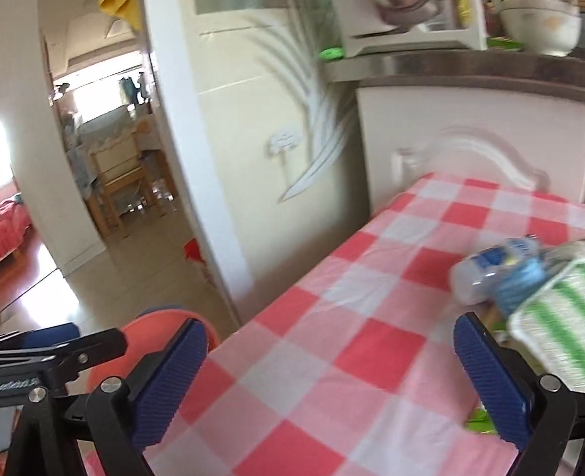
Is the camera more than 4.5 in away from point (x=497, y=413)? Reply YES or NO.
NO
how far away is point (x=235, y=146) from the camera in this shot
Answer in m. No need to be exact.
0.49 m
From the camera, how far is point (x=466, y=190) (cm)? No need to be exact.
39 cm
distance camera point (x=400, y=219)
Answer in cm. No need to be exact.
37 cm
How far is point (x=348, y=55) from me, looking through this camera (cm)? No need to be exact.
46 cm
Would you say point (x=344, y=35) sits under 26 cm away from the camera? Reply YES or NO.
NO
